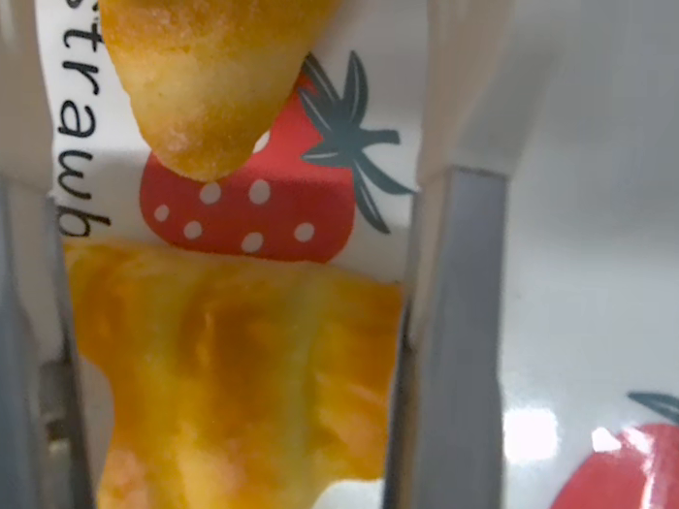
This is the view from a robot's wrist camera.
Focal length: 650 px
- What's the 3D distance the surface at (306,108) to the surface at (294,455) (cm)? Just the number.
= 6.6
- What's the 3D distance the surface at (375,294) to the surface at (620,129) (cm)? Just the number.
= 5.6
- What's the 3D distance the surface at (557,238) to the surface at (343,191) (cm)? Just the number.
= 4.4
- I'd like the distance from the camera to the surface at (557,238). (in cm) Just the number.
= 14.1
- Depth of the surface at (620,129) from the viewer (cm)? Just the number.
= 13.1
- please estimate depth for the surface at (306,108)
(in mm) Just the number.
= 142
